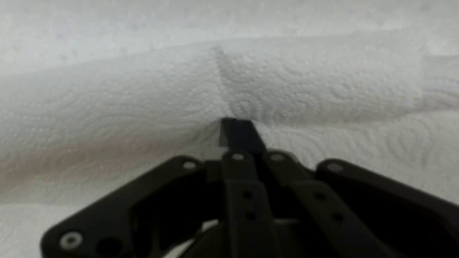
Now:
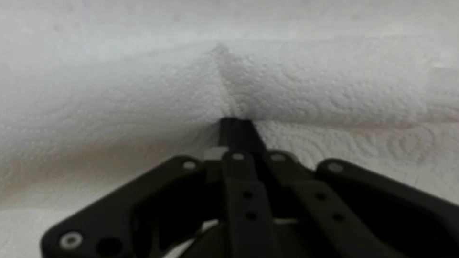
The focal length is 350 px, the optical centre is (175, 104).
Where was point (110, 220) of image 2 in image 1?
on the gripper
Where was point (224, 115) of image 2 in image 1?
moved
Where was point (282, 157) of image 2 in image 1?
on the gripper
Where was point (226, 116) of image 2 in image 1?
moved
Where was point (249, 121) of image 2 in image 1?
moved
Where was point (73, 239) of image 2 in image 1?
on the gripper
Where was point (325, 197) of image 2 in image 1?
on the gripper
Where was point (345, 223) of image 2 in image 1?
on the gripper
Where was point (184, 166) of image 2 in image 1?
on the gripper
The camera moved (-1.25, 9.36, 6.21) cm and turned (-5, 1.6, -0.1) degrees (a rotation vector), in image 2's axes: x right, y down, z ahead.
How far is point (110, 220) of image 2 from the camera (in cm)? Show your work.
Same point in image 1: it moves with the camera, so can't triangulate
Depth by eye ≈ 9.3 cm
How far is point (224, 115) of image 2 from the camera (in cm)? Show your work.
Same point in image 1: it moved, so can't triangulate
Depth by eye ≈ 15.9 cm
